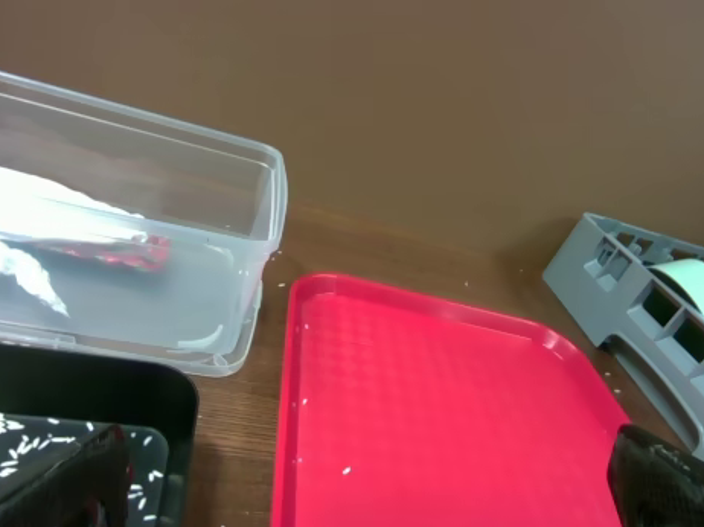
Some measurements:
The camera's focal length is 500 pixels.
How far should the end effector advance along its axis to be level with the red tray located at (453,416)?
Something like 21.8 centimeters.
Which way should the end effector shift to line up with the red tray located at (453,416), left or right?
Right for the red tray located at (453,416).
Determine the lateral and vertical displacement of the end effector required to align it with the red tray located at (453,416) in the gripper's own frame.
The gripper should go 6.0 centimeters right and 18.8 centimeters down.
